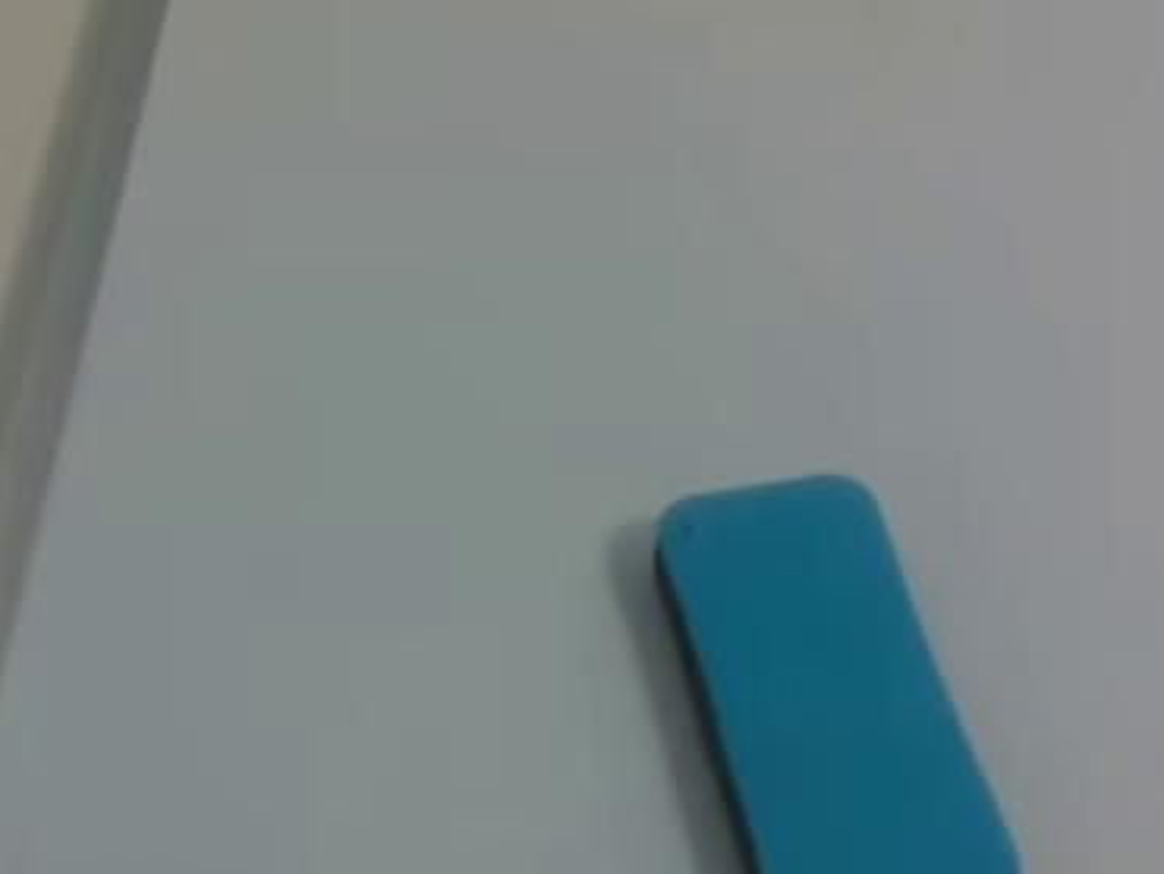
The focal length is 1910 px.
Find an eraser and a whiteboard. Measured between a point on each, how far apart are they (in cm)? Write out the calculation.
Eraser: at (835, 715), depth ≈ 39.6 cm
Whiteboard: at (388, 397), depth ≈ 46.0 cm
Offset across the image ≈ 12.0 cm
Depth offset = 46.0 − 39.6 = 6.4 cm
Straight-line distance = √(offset across the image² + depth offset²) = √(12.0² + 6.4²) = 13.6 cm
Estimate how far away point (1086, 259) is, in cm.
47.3
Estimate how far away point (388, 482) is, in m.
0.45
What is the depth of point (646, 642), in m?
0.42
